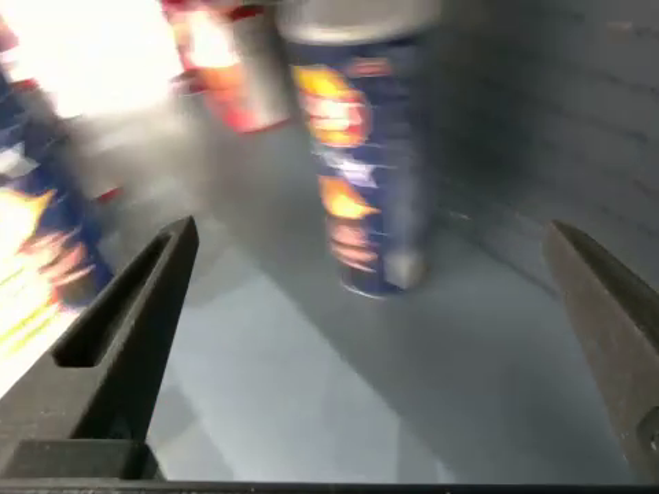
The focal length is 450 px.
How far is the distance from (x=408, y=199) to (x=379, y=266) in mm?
66

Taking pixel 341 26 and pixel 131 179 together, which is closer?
pixel 341 26

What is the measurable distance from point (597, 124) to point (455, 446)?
0.221m

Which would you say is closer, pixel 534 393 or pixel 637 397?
pixel 637 397

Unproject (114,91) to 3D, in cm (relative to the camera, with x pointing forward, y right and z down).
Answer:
(62.9, -29.9, -21.7)

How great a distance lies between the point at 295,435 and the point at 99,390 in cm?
24.8

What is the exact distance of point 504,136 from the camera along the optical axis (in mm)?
327

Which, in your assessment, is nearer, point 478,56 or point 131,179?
point 478,56

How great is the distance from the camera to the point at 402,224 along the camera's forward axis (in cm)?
30.7

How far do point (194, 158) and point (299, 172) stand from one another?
0.445 feet

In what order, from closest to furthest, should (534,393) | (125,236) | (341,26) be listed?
(341,26)
(534,393)
(125,236)

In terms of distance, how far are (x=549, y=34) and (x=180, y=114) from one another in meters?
0.471

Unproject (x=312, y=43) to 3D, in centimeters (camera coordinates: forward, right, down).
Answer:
(22.3, -0.8, -10.2)

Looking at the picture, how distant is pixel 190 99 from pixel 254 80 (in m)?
0.182

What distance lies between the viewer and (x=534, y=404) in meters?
0.291

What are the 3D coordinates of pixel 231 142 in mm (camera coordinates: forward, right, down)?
(533, -116, -124)

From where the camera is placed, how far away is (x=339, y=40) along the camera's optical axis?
216mm

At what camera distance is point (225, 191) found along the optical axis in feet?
1.553

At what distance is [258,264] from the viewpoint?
0.401m

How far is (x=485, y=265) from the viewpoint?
0.368 meters

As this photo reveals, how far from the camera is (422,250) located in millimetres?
340

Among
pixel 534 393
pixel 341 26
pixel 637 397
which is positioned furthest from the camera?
pixel 534 393

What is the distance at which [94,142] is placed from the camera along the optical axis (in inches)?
22.87
